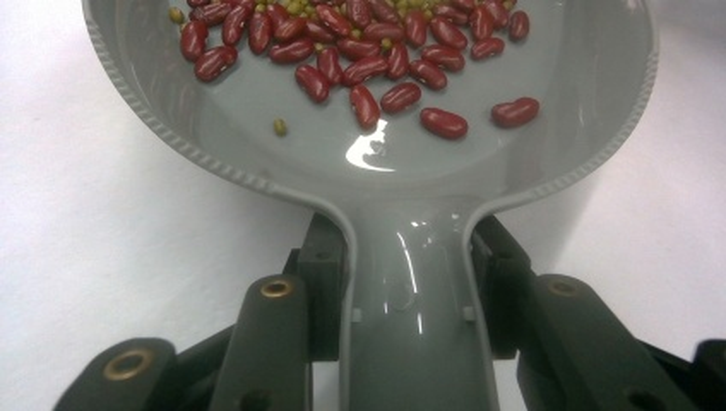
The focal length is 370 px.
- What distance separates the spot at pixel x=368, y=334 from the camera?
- I'd estimate 2.8 inches.
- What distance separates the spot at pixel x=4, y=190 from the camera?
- I'd estimate 5.4 inches.
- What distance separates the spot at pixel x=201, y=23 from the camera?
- I'd estimate 4.9 inches.
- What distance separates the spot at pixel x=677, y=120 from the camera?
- I'd estimate 7.3 inches.
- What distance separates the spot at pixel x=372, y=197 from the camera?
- I'd estimate 3.6 inches.
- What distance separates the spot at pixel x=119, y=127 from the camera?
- I'd estimate 6.2 inches.
